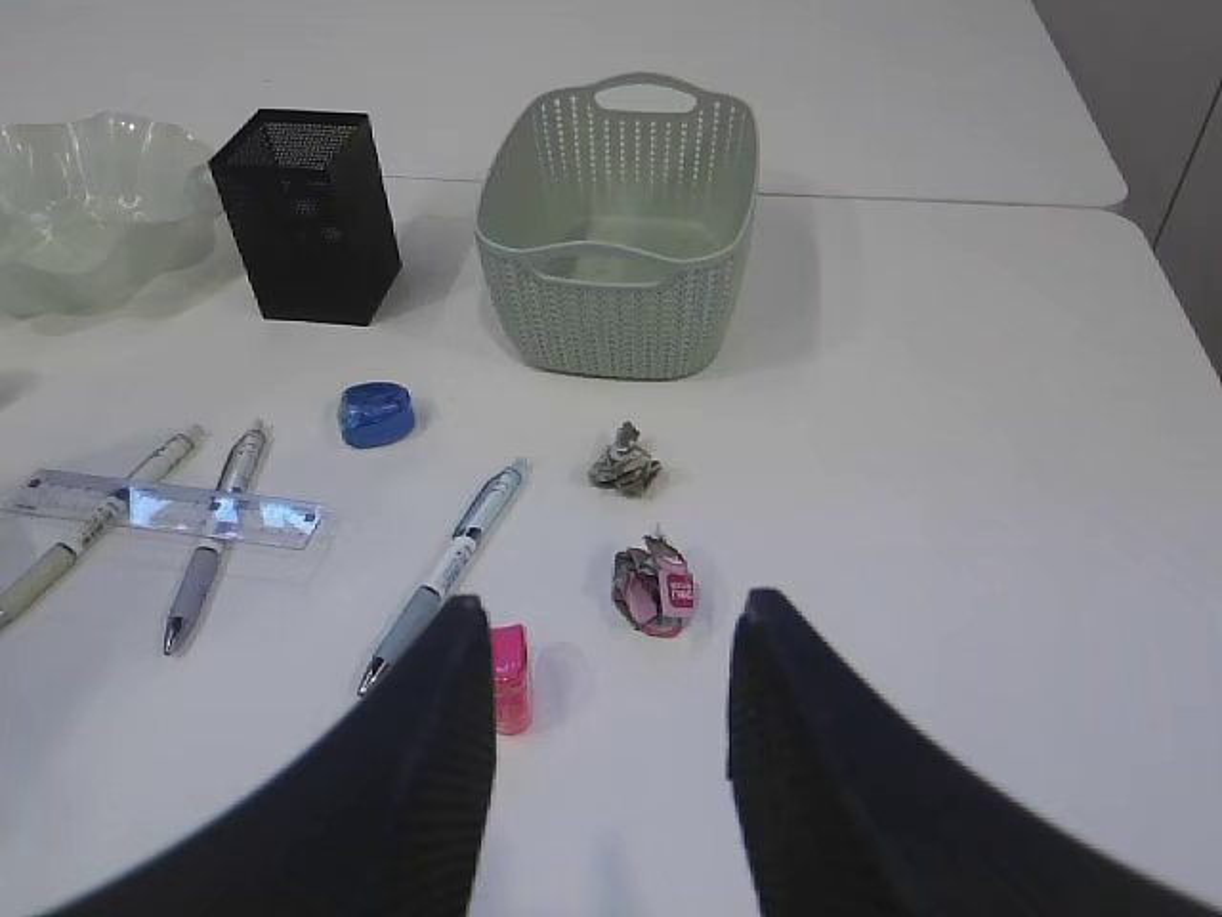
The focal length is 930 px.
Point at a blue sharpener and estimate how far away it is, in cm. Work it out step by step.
Position in the image: (375, 409)
Edge pixels: (340, 421), (411, 406)
Size in pixels = √((411 - 340)² + (421 - 406)²) = 73 px
Real size ≈ 3.8 cm
Distance from the camera = focal length × real size / size in pixels = 930 × 3.8 / 73 = 48.4 cm
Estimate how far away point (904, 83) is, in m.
0.84
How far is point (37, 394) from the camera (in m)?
0.56
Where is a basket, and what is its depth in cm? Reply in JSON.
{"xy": [613, 228], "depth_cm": 67.5}
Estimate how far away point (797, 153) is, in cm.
75.0
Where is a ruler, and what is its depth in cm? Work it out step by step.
Position in the image: (52, 495)
Edge pixels: (15, 490), (317, 526)
Size in pixels = √((317 - 15)² + (526 - 490)²) = 304 px
Real size ≈ 16.5 cm
Distance from the camera = focal length × real size / size in pixels = 930 × 16.5 / 304 = 50.5 cm
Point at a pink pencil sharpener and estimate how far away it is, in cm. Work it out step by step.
Position in the image: (510, 663)
Edge pixels: (509, 627), (515, 734)
Size in pixels = √((515 - 509)² + (734 - 627)²) = 107 px
Real size ≈ 4.5 cm
Distance from the camera = focal length × real size / size in pixels = 930 × 4.5 / 107 = 39.1 cm
